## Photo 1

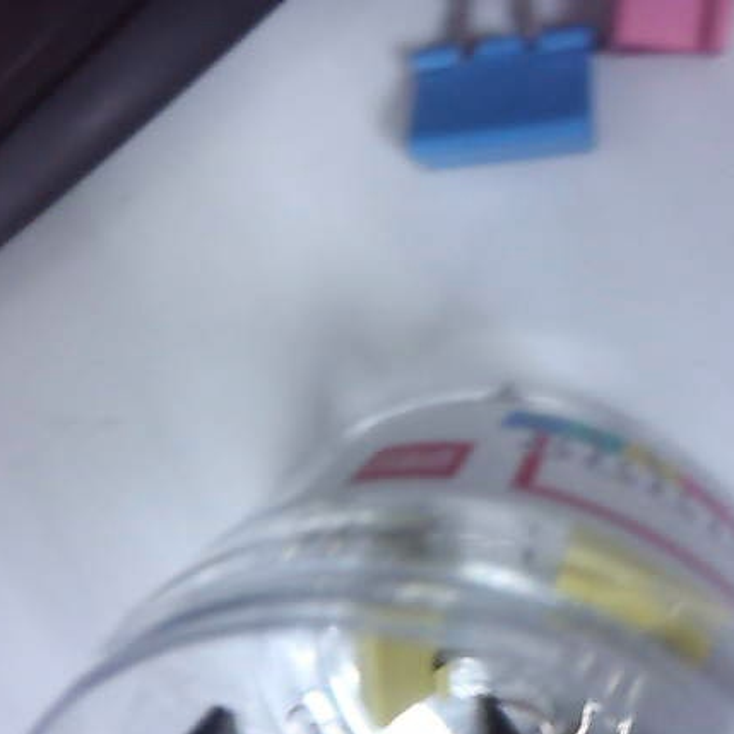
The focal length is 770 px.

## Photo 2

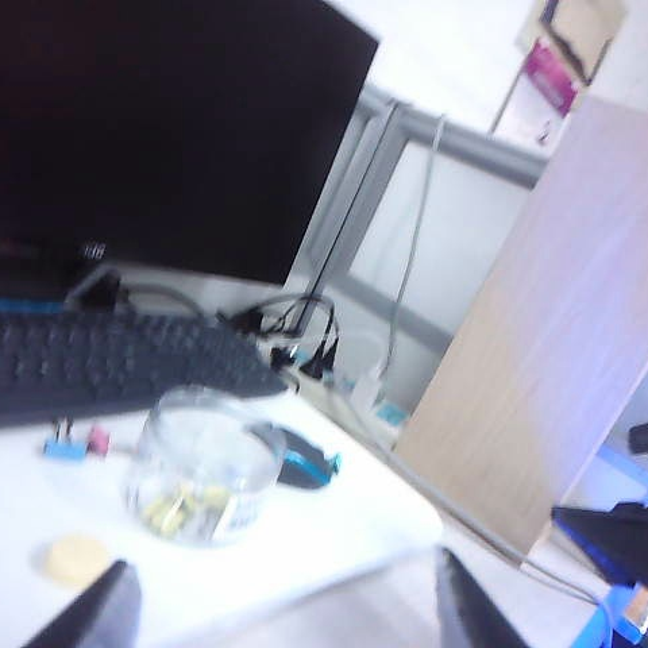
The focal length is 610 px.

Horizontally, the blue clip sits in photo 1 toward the right.
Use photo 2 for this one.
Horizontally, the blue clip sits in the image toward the left.
